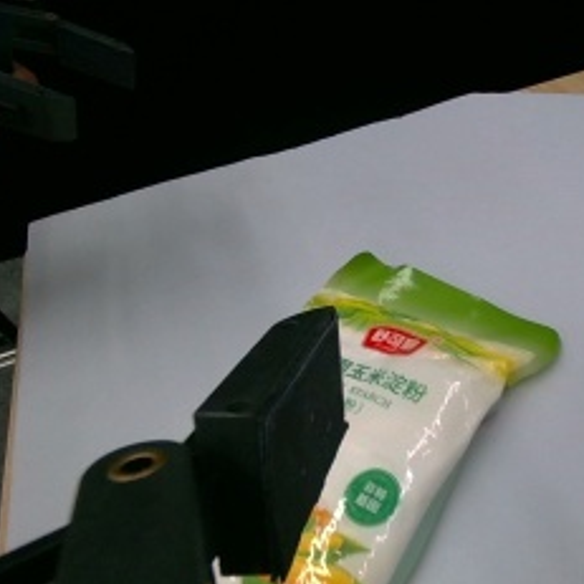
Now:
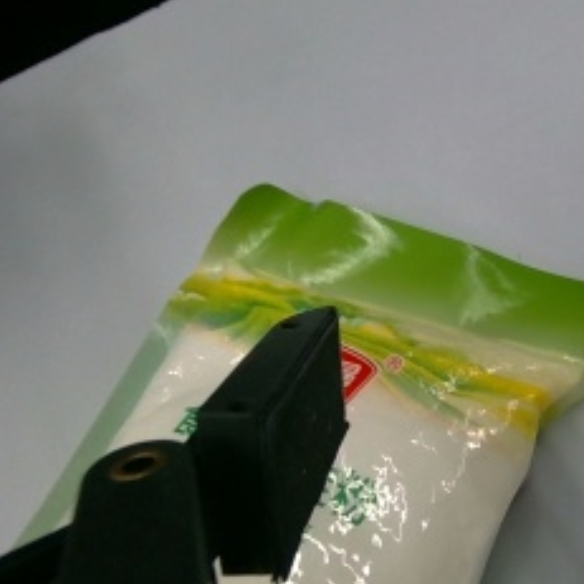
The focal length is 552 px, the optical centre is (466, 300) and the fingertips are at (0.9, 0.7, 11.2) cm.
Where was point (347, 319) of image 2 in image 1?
[411, 320]
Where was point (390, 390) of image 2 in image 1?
[435, 351]
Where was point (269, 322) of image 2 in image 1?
[367, 319]
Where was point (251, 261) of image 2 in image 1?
[353, 291]
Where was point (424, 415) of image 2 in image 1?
[452, 362]
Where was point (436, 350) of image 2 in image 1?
[459, 337]
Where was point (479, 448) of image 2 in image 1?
[478, 379]
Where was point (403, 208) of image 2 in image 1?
[443, 274]
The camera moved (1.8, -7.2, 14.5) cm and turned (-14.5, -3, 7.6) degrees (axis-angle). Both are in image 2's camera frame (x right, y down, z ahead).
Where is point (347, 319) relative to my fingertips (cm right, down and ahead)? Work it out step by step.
Match in image 1: (411, 320)
Lens distortion: small
With the camera's turn undone = (411, 320) rotated by (14.5, 3, -7.6) degrees = (433, 184)
Shift in y = 184 - 319 = -135 px
Pixels from centre = 184 - 300 = -116 px
Depth = (focal length * move down - pixels from centre * move ahead) / shift = (552 * (-7.2) - (-116) * 14.5) / (-135) = (-3974.4 - (-1682)) / (-135) = -2292.4 / (-135) = 17.0 cm
Right of the camera = (x - centre x) * depth / focal length = (347 - 466) * 17.0 / 552 = -3.7 cm
Down from the camera = (y - centre y) * depth / focal length = (319 - 300) * 17.0 / 552 = 0.6 cm
From the fingertips = (right, down, depth) - fingertips = (-3.7, 0.6, 17.0) - (0.9, 0.7, 11.2) = (-4.6, -0.1, 5.8) cm
Between the fingers? no
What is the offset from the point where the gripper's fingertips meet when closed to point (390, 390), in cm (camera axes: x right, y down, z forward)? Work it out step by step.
Match in image 1: (435, 351)
Lens distortion: small
With the camera's turn undone = (435, 351) rotated by (14.5, 3, -7.6) degrees = (462, 213)
Shift in y = 213 - 390 = -177 px
Pixels from centre = 213 - 300 = -87 px
Depth = (focal length * move down - pixels from centre * move ahead) / shift = (552 * (-7.2) - (-87) * 14.5) / (-177) = (-3974.4 - (-1261.5)) / (-177) = -2712.9 / (-177) = 15.3 cm
Right of the camera = (x - centre x) * depth / focal length = (390 - 466) * 15.3 / 552 = -2.1 cm
Down from the camera = (y - centre y) * depth / focal length = (390 - 300) * 15.3 / 552 = 2.5 cm
From the fingertips = (right, down, depth) - fingertips = (-2.1, 2.5, 15.3) - (0.9, 0.7, 11.2) = (-3.0, 1.8, 4.1) cm
Between the fingers? no
